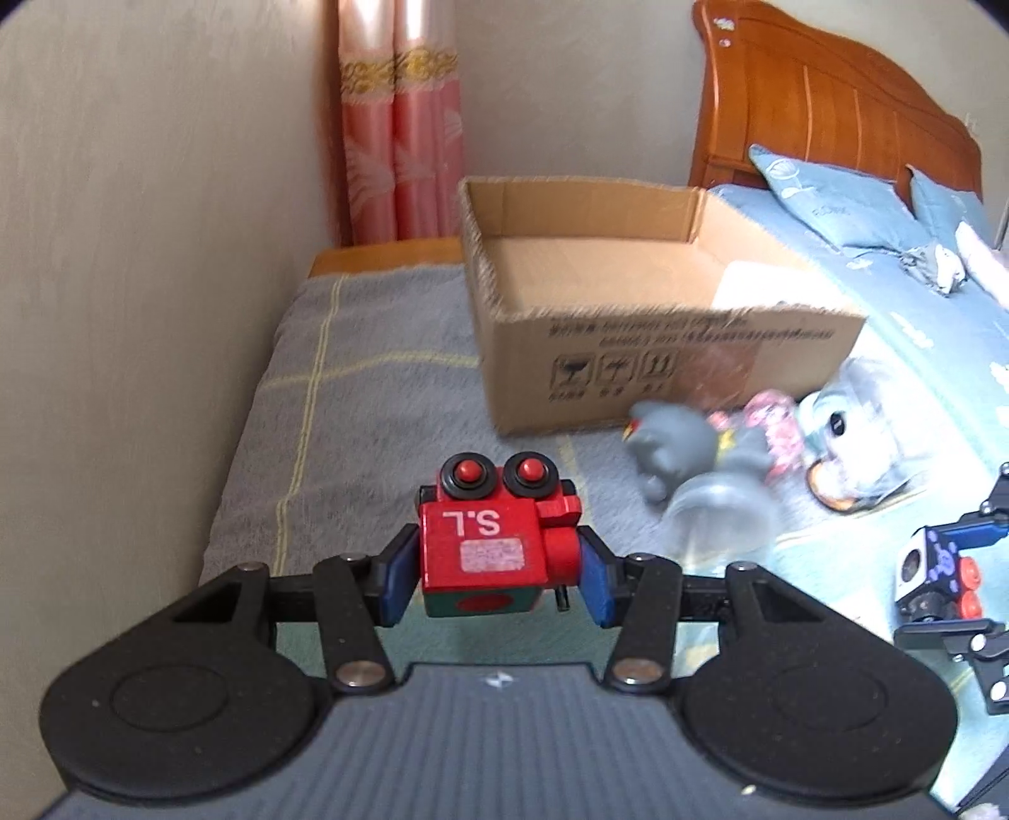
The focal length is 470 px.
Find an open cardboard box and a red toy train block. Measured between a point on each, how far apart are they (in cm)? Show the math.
Open cardboard box: pixel (631, 354), depth: about 22.7 cm
Red toy train block: pixel (489, 552), depth: about 12.7 cm
Difference in the image plane: about 9.8 cm
Depth difference = 22.7 - 12.7 = 10.0 cm
Straight-line distance = sqrt(difference in the image plane^2 + depth difference^2) = sqrt(9.8^2 + 10.0^2) = 14.0 cm
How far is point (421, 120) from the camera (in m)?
0.536
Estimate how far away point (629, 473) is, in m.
0.242
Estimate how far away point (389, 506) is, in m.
0.220
